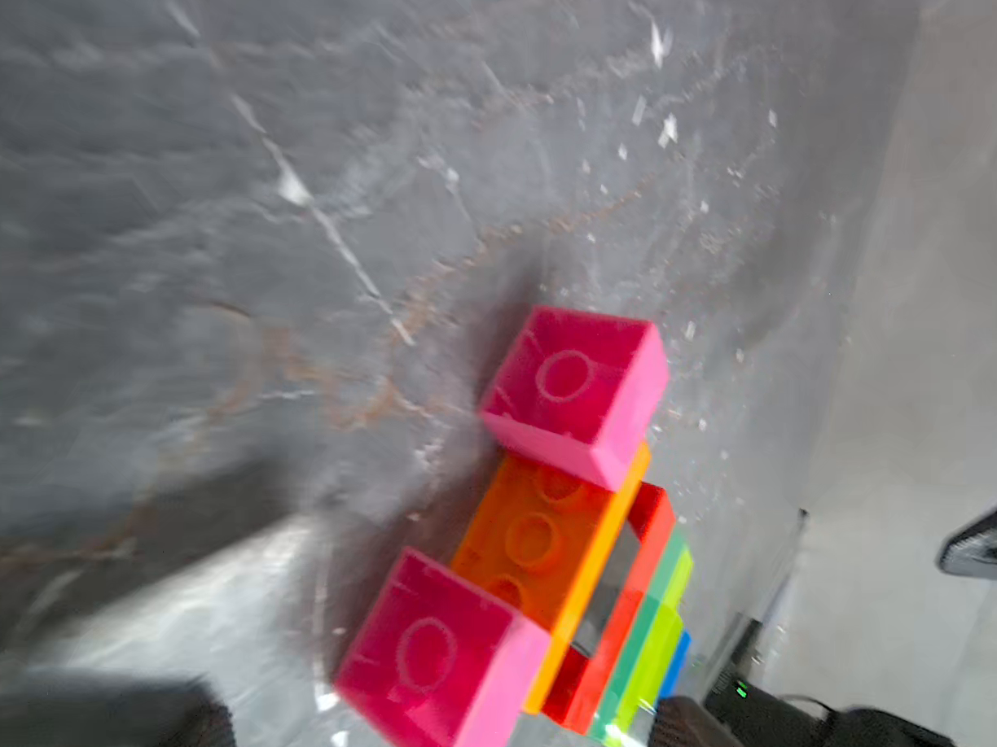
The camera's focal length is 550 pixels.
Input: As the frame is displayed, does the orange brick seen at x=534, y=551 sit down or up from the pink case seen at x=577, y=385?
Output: down
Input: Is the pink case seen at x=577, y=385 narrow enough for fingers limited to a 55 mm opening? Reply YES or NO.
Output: YES
